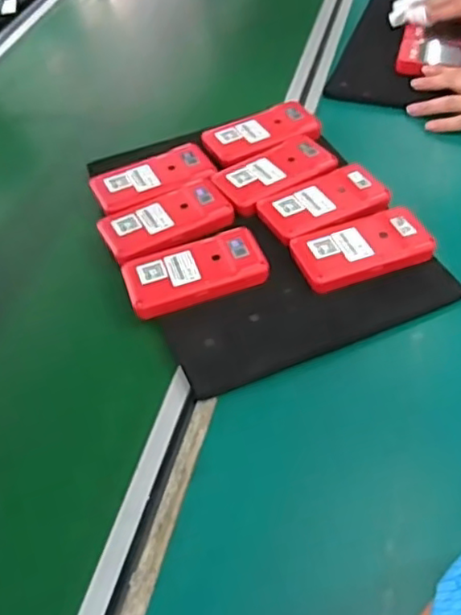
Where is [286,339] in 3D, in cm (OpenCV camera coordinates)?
(4.7, 2.7, 51.6)

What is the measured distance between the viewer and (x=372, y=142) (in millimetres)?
722

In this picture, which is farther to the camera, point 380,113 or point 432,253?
point 380,113

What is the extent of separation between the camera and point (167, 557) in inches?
15.83

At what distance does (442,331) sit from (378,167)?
24.6 centimetres

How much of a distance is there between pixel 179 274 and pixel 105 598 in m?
0.270

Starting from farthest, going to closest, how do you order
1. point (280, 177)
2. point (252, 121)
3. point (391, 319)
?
point (252, 121), point (280, 177), point (391, 319)

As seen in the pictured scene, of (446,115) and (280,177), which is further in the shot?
(446,115)

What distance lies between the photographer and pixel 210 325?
529 millimetres

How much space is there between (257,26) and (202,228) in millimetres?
1884

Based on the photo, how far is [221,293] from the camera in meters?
0.542

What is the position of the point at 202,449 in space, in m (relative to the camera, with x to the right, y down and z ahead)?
(-0.021, 0.104, 0.453)

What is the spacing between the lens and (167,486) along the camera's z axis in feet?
1.433

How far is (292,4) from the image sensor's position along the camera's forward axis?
2.194 metres

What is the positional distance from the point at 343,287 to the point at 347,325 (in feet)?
0.116

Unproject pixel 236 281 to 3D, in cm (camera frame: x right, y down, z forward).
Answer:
(0.6, -2.2, 54.3)

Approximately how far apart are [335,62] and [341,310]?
0.427 m

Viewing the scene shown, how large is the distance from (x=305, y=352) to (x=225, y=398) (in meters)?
0.079

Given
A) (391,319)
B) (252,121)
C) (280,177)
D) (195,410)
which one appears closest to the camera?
(195,410)

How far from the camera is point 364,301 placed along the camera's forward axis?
0.538m

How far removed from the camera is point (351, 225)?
0.572m

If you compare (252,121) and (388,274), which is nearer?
(388,274)

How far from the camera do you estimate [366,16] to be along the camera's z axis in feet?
2.874
